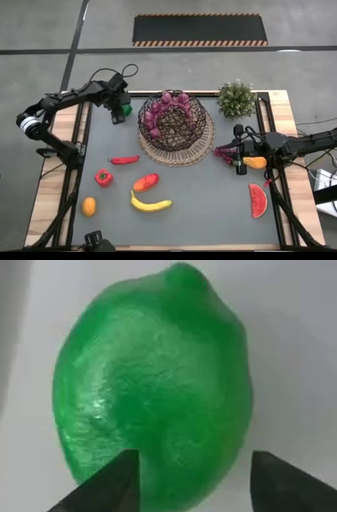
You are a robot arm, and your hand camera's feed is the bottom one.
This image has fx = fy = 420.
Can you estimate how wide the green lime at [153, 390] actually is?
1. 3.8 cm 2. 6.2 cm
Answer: 2
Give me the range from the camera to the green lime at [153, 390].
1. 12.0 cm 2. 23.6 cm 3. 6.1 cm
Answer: 1
